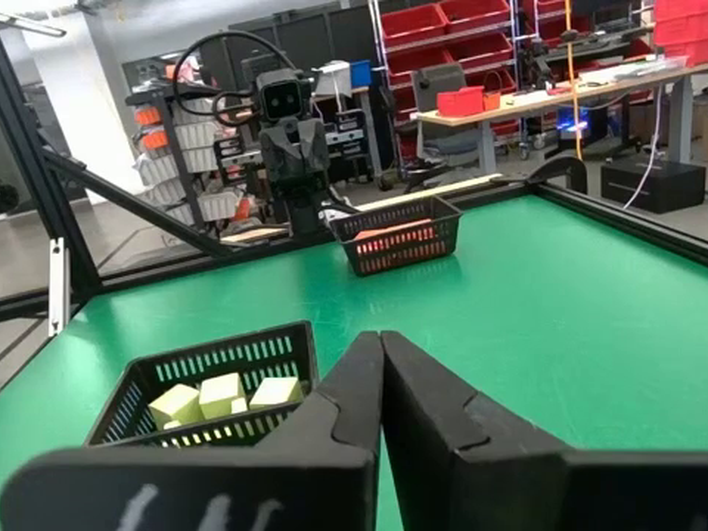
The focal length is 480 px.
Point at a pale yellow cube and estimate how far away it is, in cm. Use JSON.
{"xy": [272, 391], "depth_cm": 34.7}
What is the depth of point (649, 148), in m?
3.51
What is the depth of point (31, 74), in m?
4.30
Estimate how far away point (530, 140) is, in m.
4.76
